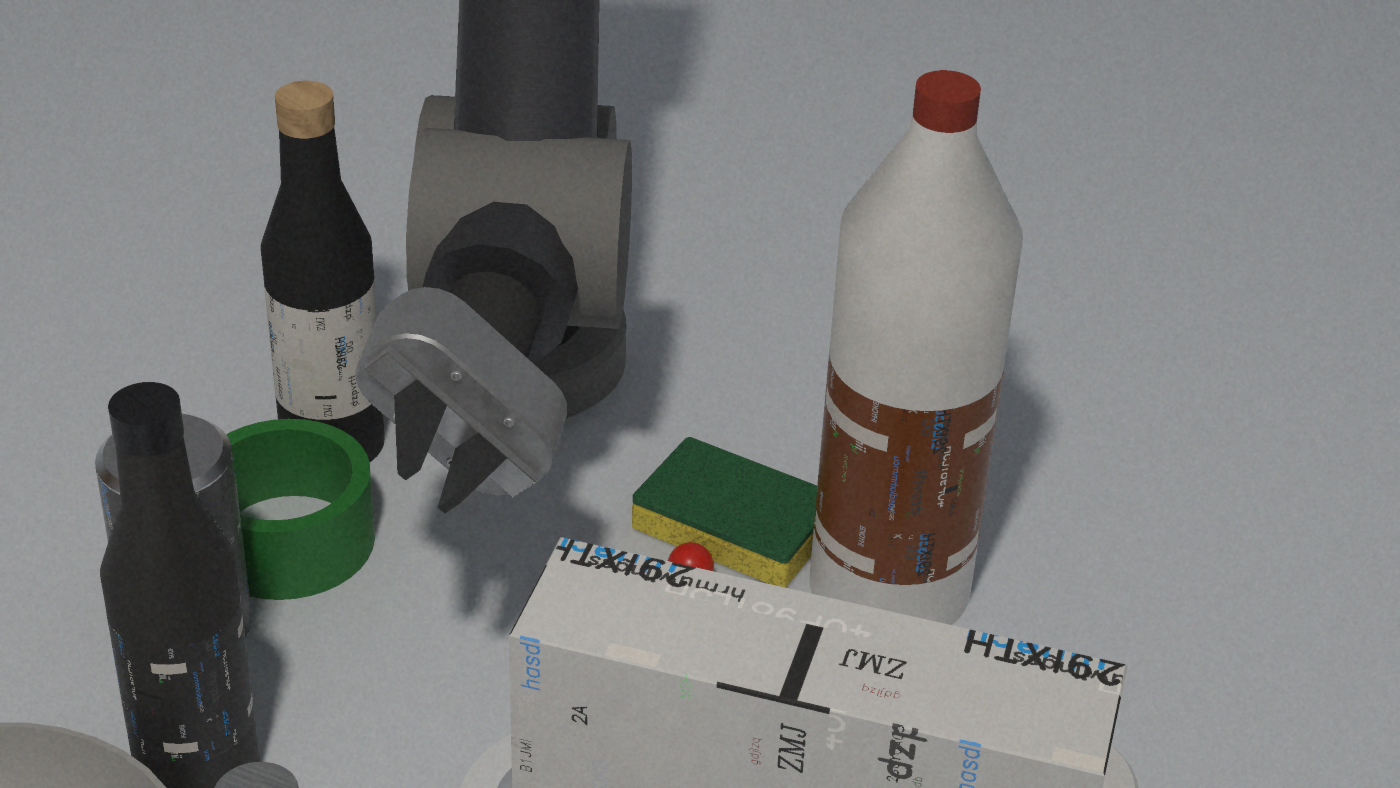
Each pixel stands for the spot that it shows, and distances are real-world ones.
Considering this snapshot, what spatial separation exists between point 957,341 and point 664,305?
1.255 ft

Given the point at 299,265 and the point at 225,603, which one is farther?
the point at 299,265

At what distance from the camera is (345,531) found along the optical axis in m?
1.195

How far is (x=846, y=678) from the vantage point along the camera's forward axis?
743 mm

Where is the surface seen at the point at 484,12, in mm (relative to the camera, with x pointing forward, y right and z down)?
(1182, -113, -200)

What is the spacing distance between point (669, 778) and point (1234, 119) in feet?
3.303

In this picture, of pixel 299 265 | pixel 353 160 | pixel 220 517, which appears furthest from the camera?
pixel 353 160

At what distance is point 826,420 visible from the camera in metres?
1.148

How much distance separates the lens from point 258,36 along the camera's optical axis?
1.682 metres

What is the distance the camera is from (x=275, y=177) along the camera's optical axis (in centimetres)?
152.9

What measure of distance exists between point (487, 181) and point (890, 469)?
248 millimetres

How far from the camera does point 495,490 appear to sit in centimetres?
107.4

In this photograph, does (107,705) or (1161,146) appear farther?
(1161,146)

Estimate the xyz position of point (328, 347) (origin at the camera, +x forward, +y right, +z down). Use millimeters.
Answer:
(1230, -203, -25)

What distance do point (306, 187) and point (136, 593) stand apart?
277 millimetres

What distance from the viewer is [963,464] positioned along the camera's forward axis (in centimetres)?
112.9

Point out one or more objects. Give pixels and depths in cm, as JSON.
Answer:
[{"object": "sponge", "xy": [729, 510], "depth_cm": 123.3}]

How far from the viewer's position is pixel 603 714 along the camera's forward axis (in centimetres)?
76.4
